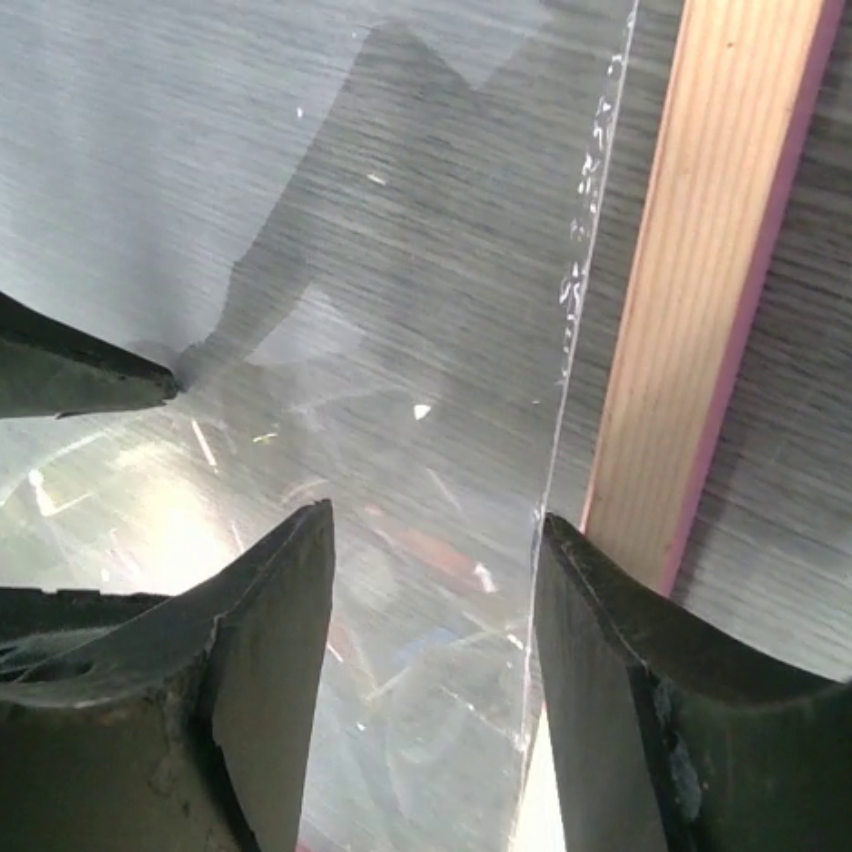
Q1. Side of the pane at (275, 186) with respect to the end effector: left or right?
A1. From what I can see, left.

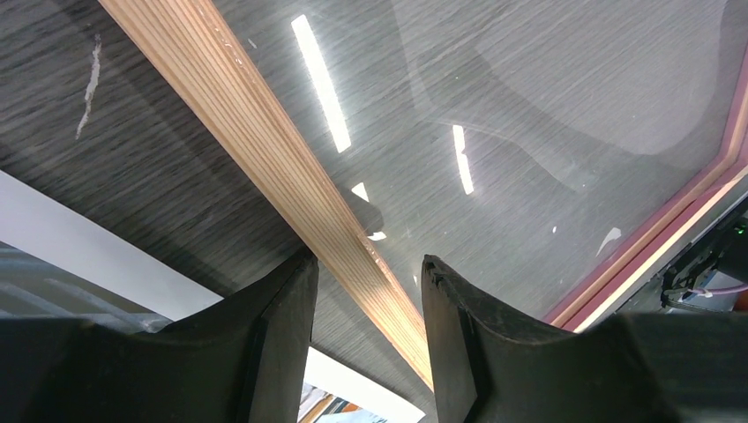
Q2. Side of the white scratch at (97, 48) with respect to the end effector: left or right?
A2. From what I can see, left.

